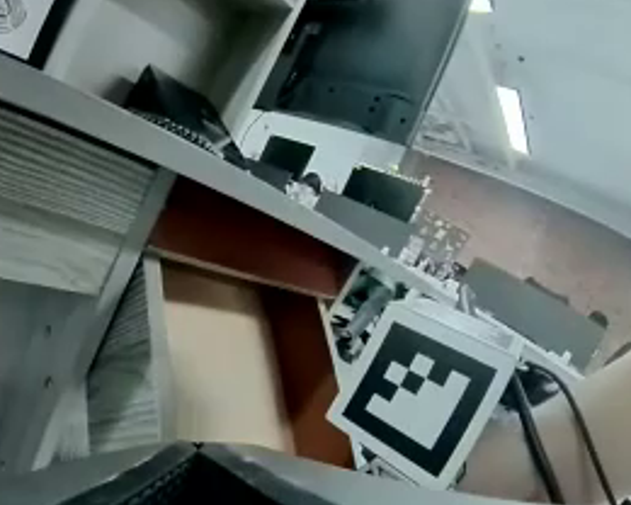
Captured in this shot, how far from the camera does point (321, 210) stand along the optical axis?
280.8 centimetres

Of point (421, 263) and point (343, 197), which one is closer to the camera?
point (421, 263)

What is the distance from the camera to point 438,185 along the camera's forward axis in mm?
5231

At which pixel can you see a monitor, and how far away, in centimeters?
(379, 37), 97.1 centimeters

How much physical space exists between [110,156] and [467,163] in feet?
17.84

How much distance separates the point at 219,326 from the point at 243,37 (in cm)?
48.8

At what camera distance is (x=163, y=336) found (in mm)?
165

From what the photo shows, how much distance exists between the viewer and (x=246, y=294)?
326 millimetres

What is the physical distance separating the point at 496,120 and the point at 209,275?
4566 mm

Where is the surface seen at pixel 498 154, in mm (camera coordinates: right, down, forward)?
(2397, -1231, 4682)

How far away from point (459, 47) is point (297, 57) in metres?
2.73

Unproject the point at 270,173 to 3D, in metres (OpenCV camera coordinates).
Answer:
(-0.378, -0.701, 3.180)

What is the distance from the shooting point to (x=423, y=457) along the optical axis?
5.79 inches

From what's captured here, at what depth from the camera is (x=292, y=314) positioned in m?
0.34

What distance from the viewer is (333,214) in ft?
8.99

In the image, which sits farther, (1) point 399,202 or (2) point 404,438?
(1) point 399,202

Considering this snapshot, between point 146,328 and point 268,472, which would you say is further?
point 146,328

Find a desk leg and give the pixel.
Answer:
(18, 362)

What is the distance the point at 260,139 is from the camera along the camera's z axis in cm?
373.8
